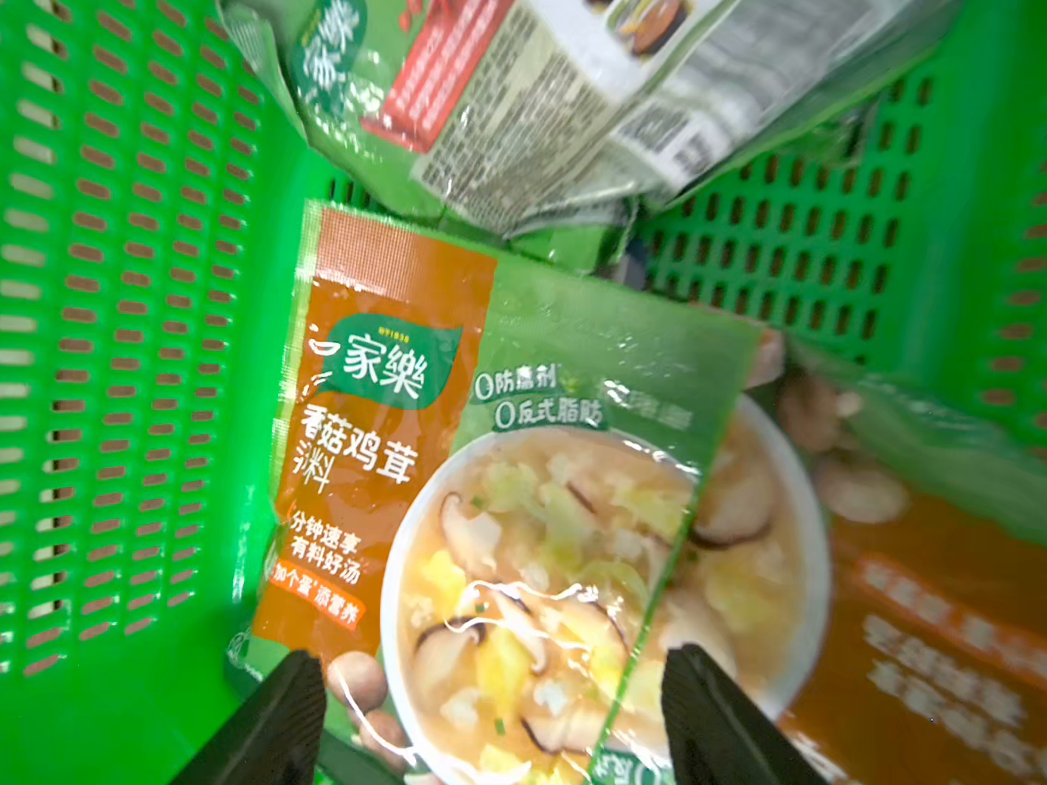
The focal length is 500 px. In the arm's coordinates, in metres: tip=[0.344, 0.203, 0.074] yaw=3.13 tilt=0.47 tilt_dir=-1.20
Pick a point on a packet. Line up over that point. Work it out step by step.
Packet: pixel (509, 402)
Where the gripper would land: (522, 613)
Offset right in the image ≈ -0.005 m
Offset up in the image ≈ 0.049 m
Image right, in the arm's axes = (cos(yaw), sin(yaw)) = (cos(3.13), sin(3.13)) = (-1.000, 0.012)
Image up, in the arm's axes = (-sin(yaw), cos(yaw)) = (-0.012, -1.000)
Move = offset right × image right + offset up × image up = -0.005 × (-1.000, 0.012) + 0.049 × (-0.012, -1.000) = (0.004, -0.049) m
Target = tip + move = (0.344, 0.203) + (0.004, -0.049) = (0.348, 0.154) m
Length of the move = √(0.004² + (-0.049)²) = 0.049 m
Lined up already (within 0.02 m)? 0.049 ≥ 0.02, so no
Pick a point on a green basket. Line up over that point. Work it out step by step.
Green basket: pixel (66, 178)
Where the gripper would land: (522, 613)
Offset right in the image ≈ -0.108 m
Offset up in the image ≈ 0.098 m
Image right, in the arm's axes = (cos(yaw), sin(yaw)) = (cos(3.13), sin(3.13)) = (-1.000, 0.012)
Image up, in the arm's axes = (-sin(yaw), cos(yaw)) = (-0.012, -1.000)
Move = offset right × image right + offset up × image up = -0.108 × (-1.000, 0.012) + 0.098 × (-0.012, -1.000) = (0.107, -0.099) m
Target = tip + move = (0.344, 0.203) + (0.107, -0.099) = (0.451, 0.104) m
Length of the move = √(0.107² + (-0.099)²) = 0.146 m
Lined up already (within 0.02 m)? 0.146 ≥ 0.02, so no
